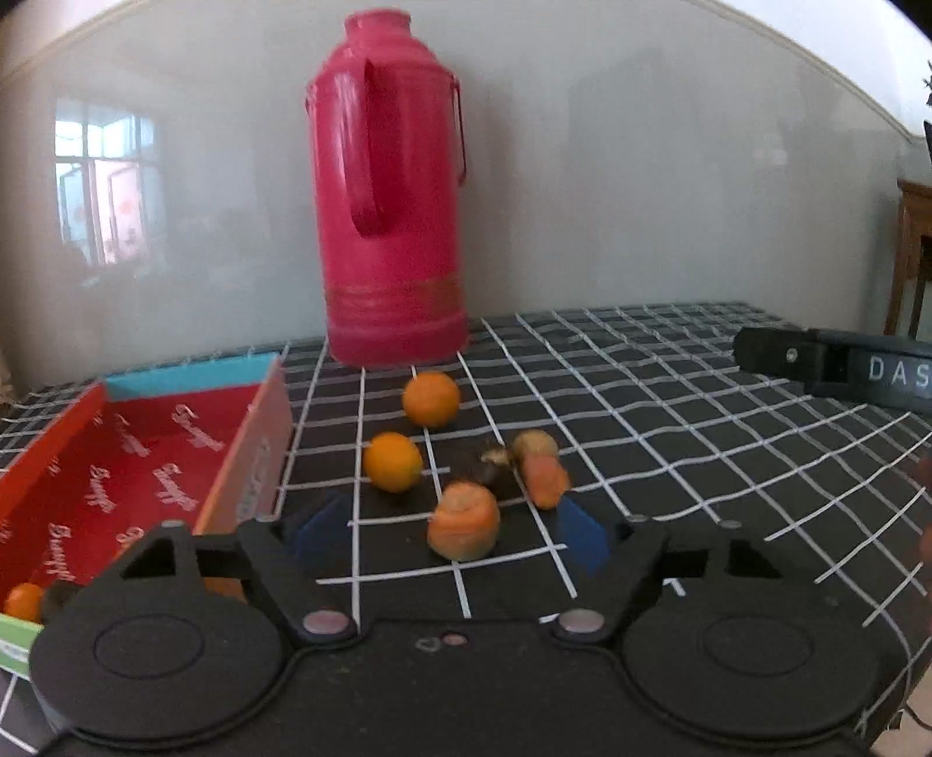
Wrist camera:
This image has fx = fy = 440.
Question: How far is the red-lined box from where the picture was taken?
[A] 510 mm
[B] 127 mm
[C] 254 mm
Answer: [C] 254 mm

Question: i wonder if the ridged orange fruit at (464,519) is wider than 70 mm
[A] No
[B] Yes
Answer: [A] No

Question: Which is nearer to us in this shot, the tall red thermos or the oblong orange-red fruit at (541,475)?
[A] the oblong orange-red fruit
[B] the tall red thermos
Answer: [A] the oblong orange-red fruit

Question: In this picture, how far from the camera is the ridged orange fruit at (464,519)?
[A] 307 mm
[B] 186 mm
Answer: [B] 186 mm

